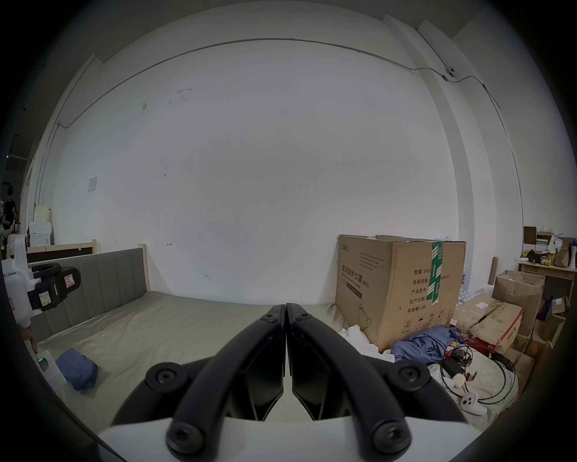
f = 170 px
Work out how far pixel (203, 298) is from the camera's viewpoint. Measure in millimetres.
1124
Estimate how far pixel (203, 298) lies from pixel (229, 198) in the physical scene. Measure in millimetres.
765
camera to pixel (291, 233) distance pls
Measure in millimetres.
1145
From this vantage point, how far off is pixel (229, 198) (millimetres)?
1126
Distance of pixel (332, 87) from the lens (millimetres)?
1140
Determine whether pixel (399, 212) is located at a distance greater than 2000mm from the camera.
Nope.
